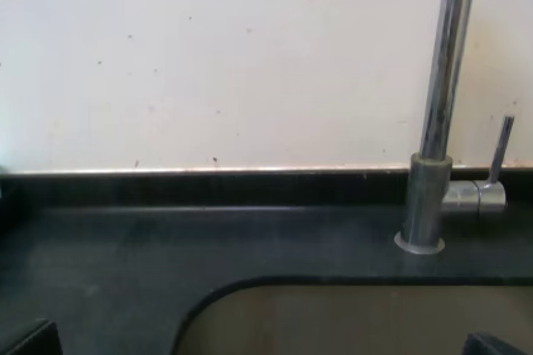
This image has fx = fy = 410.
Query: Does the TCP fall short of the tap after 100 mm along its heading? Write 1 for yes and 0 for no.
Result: 1
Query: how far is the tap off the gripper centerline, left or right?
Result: 147 mm right
